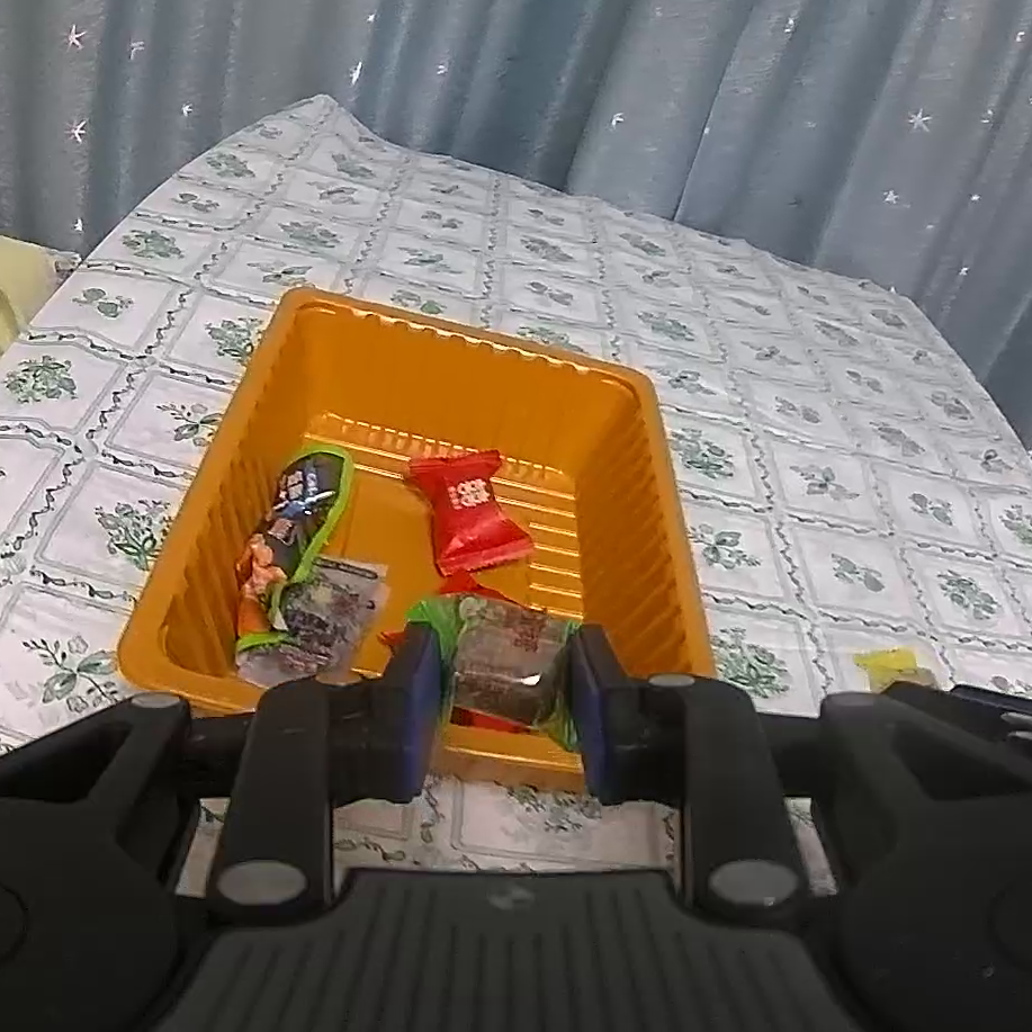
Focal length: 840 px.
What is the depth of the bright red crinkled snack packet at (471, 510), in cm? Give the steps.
Physical span ≈ 6.0 cm
Edges: (455, 457), (488, 566)
Span in pixels = sqrt((488 - 455)^2 + (566 - 457)^2) = 114 px
Distance from the camera = focal length * physical span / span in pixels = 840 * 6.0 / 114 = 44.2 cm
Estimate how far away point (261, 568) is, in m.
0.328
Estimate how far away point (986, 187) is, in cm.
96.1
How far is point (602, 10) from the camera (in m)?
0.854
